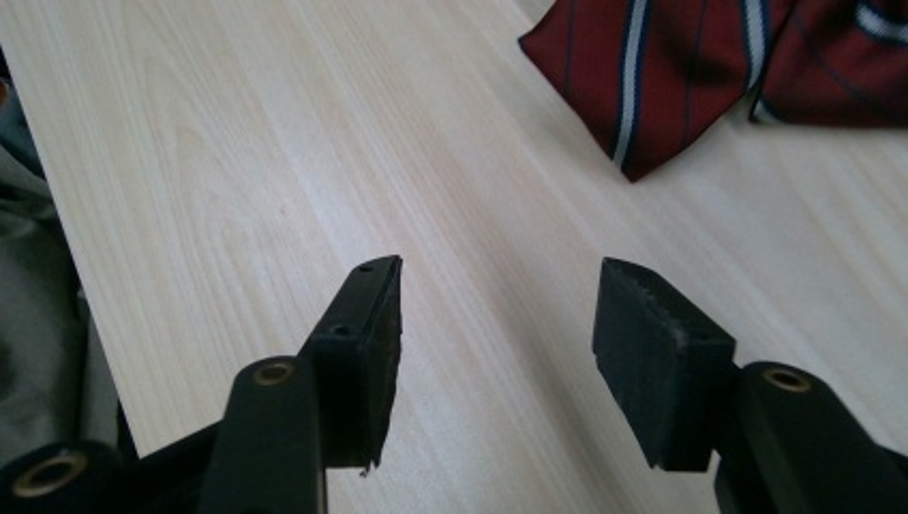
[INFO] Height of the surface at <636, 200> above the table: 0.0 cm
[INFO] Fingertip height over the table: 5.3 cm
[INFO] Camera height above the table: 16.4 cm
